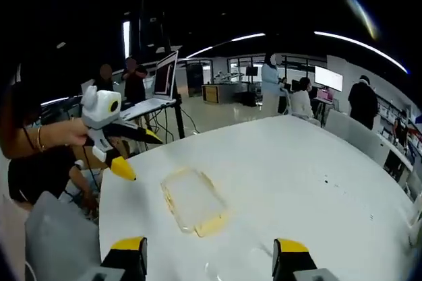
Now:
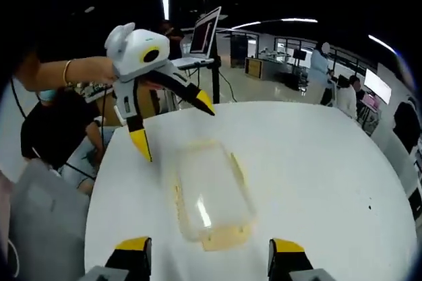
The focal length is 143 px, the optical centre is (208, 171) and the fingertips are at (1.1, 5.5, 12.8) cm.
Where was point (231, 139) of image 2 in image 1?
[202, 163]
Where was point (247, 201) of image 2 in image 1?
[219, 200]
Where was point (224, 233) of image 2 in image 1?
[210, 222]
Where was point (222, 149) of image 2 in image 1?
[194, 172]
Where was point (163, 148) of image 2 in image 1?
[149, 179]
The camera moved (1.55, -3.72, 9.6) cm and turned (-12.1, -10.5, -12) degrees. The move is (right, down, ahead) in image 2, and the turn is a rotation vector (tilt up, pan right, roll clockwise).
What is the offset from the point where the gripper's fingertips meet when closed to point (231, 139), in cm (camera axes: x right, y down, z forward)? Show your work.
Match in image 1: (202, 163)
Lens distortion: small
Without the rotation = (202, 163) rotated by (12.1, 10.5, 12) degrees = (234, 133)
Shift in y = 133 − 139 = -6 px, too small to triangulate
Depth by eye ≈ 30.9 cm
Right of the camera ≈ 5.1 cm
Down from the camera ≈ -7.3 cm
Offset = (right, down, depth) − fingertips = (5.1, -7.3, 30.9) − (1.1, 5.5, 12.8) = (4.0, -12.8, 18.1) cm
Would closing now pinch that exact spot? no
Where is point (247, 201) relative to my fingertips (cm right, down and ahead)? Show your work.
Match in image 1: (219, 200)
Lens distortion: small
Without the rotation = (219, 200) rotated by (12.1, 10.5, 12) degrees = (242, 174)
Shift in y = 174 − 201 = -27 px
Pixels from centre = 174 − 171 = 3 px
Depth = (focal length × move down − pixels from centre × move ahead) ÷ shift = (143 × (-3.72) − 3 × 9.6) ÷ (-27) = (-531.96 − 28.8) ÷ (-27) = -560.76 ÷ (-27) = 20.8 cm
Right of the camera ≈ 5.8 cm
Down from the camera ≈ 4.6 cm
Offset = (right, down, depth) − fingertips = (5.8, 4.6, 20.8) − (1.1, 5.5, 12.8) = (4.7, -0.9, 8.0) cm
Would closing now pinch that exact spot? no
